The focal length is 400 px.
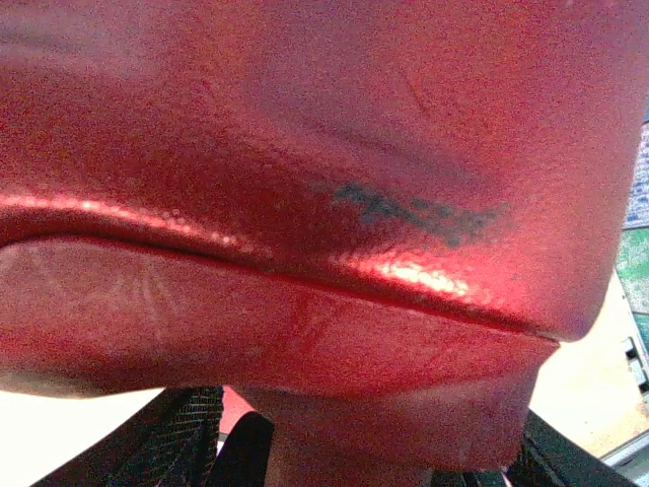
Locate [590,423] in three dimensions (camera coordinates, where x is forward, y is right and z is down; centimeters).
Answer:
(30.3, 20.5, 14.0)

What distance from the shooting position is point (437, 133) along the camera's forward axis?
0.189 feet

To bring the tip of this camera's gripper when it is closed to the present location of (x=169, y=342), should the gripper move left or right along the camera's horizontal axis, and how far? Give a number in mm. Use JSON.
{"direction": "left", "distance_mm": 23}

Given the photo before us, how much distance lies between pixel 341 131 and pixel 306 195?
10 millimetres

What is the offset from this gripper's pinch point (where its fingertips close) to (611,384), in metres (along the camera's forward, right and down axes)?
(0.214, 0.225, 0.080)

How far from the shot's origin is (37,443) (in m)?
0.23

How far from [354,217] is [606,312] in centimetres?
34.6

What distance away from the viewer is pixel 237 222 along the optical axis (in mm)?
52

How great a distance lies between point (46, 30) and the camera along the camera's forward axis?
0.166 feet

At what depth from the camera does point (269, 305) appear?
0.179ft

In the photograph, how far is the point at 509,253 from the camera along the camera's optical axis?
0.190ft

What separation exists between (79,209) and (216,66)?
0.083 feet

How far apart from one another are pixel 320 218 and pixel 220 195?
0.044 ft

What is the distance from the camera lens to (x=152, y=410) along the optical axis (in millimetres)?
68

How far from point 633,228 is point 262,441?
385mm

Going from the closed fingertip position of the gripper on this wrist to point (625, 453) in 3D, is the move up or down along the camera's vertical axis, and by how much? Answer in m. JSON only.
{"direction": "down", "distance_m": 0.133}

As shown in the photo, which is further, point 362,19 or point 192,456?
point 192,456

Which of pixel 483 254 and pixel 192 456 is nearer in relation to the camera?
pixel 483 254

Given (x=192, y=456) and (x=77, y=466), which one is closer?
(x=77, y=466)

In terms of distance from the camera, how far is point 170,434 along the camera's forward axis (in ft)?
0.22

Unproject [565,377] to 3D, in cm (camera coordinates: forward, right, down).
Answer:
(30.2, 18.5, 10.5)

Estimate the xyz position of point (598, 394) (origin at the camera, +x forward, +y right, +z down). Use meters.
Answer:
(0.306, 0.214, 0.119)

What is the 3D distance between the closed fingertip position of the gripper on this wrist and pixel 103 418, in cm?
21.4

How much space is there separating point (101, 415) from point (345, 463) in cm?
23.3

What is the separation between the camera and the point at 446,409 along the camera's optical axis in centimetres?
6.0
